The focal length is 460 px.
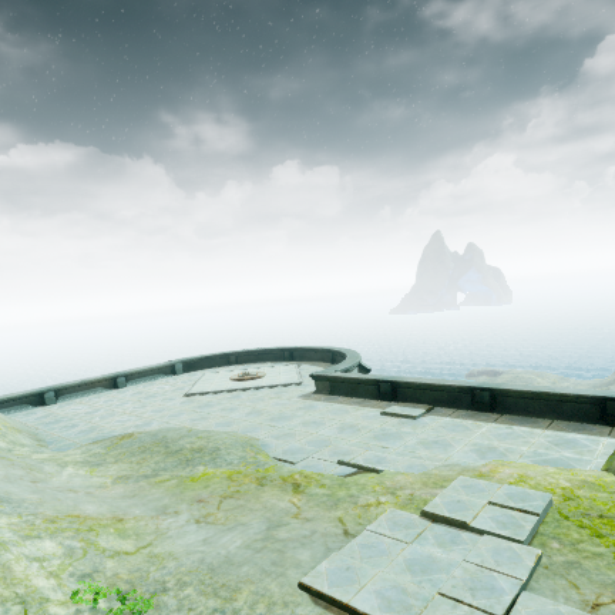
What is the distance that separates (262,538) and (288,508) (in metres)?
1.06

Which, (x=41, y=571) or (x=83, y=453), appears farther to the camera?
(x=83, y=453)

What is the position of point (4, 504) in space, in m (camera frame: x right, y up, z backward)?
(-5.28, -3.49, -7.65)

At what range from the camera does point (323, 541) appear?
6902mm

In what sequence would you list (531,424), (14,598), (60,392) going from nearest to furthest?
(14,598), (531,424), (60,392)

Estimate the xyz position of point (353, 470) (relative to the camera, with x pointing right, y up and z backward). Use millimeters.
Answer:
(1123, -4035, -10726)

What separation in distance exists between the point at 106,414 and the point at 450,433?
14.2m

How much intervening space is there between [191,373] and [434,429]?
18.1 metres

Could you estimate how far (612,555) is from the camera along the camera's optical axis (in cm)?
593

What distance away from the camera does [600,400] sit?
12595 mm

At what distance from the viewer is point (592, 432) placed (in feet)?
39.9

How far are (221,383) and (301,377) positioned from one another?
4.14 metres

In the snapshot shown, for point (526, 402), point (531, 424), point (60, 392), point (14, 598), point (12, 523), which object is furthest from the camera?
point (60, 392)

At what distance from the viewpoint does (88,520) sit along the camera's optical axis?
7642 millimetres

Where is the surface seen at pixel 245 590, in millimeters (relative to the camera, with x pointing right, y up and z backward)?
(-841, -3871, -5840)

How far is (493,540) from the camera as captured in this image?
6322mm

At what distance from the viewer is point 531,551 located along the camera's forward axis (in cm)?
598

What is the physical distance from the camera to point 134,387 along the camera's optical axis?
2483 centimetres

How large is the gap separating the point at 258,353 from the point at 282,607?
2476cm

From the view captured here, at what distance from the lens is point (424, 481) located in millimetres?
8697

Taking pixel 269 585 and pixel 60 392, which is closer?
pixel 269 585

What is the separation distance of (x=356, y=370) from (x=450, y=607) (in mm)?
17290

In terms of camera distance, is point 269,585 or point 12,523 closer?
point 269,585
